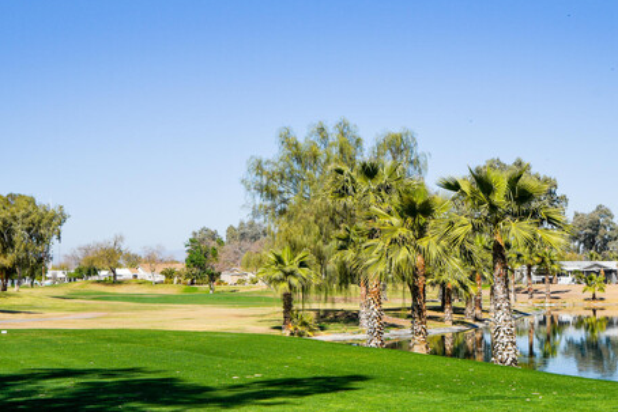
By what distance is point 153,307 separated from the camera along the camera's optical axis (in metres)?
60.8

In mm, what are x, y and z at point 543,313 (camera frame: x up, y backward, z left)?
(-10865, -65302, -23721)

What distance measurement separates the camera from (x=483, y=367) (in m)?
17.9

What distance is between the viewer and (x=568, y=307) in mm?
74697

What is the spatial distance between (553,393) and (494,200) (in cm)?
898

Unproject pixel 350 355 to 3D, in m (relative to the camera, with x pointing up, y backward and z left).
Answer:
(-4.67, -20.36, -1.30)

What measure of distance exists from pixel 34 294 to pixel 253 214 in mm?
43291

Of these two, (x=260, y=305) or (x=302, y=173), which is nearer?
(x=302, y=173)

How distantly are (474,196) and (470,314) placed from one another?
33.3 meters

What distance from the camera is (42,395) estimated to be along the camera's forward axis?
12380mm

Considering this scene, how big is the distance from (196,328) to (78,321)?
7677mm

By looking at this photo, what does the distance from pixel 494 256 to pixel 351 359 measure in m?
5.98

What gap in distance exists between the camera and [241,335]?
2751 centimetres

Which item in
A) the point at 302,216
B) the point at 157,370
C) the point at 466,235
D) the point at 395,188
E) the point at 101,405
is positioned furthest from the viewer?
the point at 302,216

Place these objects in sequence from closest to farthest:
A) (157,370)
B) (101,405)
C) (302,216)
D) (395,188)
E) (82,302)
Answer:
(101,405) < (157,370) < (395,188) < (302,216) < (82,302)

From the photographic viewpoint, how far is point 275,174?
1697 inches

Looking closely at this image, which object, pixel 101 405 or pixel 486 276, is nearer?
pixel 101 405

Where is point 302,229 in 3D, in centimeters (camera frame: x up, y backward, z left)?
(-134, -3790, 34)

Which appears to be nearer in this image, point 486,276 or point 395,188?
point 395,188

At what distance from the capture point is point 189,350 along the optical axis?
21.5 metres

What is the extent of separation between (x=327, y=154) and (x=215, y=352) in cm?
2237

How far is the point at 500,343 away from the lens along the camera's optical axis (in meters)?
21.4

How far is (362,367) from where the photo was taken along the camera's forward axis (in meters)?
17.4
